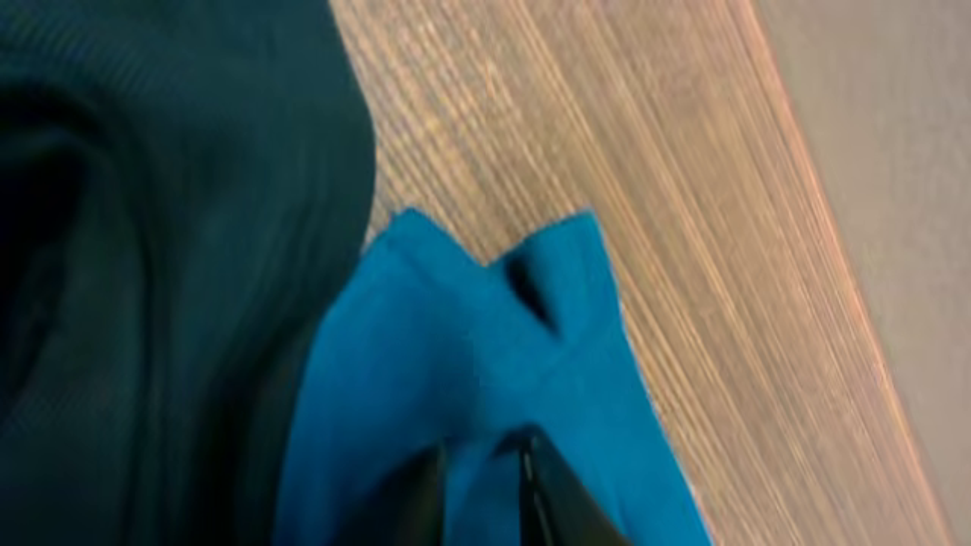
[request] How far should the end effector advance along its axis to be level with the cloth at 466,351 in cm? Answer in JSON.
[reply] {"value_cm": 2.0}
[request] Please give the horizontal and the vertical move that line up the jaws with the cloth at 466,351. Measure in cm. Answer in JSON. Positive means right and up.
[reply] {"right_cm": -0.4, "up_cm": 0.8}
